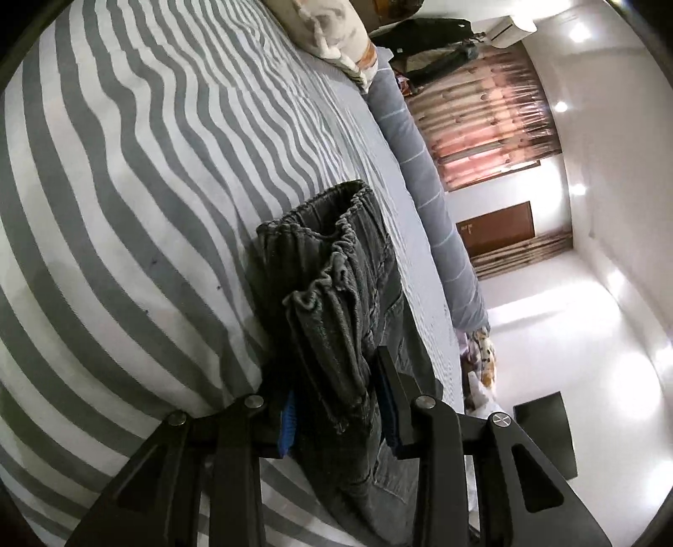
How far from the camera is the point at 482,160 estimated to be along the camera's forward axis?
2.79 meters

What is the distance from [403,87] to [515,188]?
212.5 centimetres

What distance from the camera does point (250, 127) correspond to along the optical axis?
0.399 feet

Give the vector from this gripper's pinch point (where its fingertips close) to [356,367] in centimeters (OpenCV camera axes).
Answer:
(0.7, -0.5, -4.2)

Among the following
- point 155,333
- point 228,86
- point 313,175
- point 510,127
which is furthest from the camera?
point 510,127

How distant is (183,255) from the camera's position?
75 mm

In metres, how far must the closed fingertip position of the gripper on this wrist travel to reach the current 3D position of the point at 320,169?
0.14

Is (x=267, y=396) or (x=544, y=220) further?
(x=544, y=220)

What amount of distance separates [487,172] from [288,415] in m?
3.81

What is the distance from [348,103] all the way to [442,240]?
2.622 ft

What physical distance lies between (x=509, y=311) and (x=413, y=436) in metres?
3.67

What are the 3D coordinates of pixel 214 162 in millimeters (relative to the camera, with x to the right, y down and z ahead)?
(-53, -53, 95)

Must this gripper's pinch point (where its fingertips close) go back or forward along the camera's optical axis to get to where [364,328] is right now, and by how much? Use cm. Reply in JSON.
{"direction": "back", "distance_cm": 2.6}

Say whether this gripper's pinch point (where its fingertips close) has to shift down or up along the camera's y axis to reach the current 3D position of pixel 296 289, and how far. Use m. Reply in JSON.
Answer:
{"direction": "up", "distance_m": 0.033}

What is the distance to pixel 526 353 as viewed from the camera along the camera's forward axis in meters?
2.29

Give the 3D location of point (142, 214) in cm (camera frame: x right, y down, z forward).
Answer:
(-6.2, -2.2, 6.3)

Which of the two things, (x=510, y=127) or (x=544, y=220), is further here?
(x=544, y=220)

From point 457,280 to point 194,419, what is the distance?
125.4cm

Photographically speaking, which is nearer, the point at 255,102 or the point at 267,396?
the point at 267,396

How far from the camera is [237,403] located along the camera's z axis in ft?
0.23

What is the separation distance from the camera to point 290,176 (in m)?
0.15

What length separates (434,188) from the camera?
958mm

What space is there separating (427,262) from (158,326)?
73.6 cm

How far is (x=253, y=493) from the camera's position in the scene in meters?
0.04

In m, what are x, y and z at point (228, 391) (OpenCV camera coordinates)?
(-0.037, 0.037, 0.078)

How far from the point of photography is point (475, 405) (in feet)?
5.78

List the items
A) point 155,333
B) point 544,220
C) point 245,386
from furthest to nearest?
point 544,220 → point 245,386 → point 155,333
